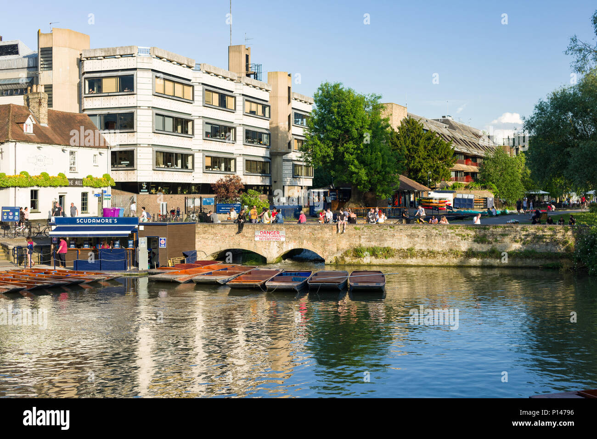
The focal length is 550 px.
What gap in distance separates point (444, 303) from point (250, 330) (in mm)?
12684

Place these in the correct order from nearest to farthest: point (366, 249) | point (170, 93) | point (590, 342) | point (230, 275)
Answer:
point (590, 342), point (230, 275), point (366, 249), point (170, 93)

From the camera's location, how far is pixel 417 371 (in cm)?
2022

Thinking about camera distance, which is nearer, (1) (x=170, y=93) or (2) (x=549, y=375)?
(2) (x=549, y=375)

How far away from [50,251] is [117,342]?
23.5 meters

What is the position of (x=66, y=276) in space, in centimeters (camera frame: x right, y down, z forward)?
(-1624, 402, 3878)

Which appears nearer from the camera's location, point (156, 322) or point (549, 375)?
point (549, 375)

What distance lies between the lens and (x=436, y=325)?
27.8 meters

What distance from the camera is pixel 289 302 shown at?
114 feet

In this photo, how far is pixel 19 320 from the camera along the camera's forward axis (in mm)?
27938

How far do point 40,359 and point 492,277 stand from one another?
3262 centimetres

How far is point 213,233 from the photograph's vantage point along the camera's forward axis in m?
50.3

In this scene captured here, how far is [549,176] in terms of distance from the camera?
46531 mm

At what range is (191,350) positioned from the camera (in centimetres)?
2320

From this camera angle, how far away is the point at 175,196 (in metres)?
65.6

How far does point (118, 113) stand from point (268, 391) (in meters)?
50.7

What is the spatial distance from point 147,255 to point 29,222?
452 inches

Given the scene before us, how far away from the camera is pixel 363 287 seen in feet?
121

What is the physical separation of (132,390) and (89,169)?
44.1m

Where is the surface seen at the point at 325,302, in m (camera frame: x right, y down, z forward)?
(1.67, 5.18, 34.47)

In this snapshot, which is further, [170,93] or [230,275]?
[170,93]

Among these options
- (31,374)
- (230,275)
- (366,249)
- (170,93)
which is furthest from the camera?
(170,93)

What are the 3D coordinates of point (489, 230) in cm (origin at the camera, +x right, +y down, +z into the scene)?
(1611, 97, 4659)
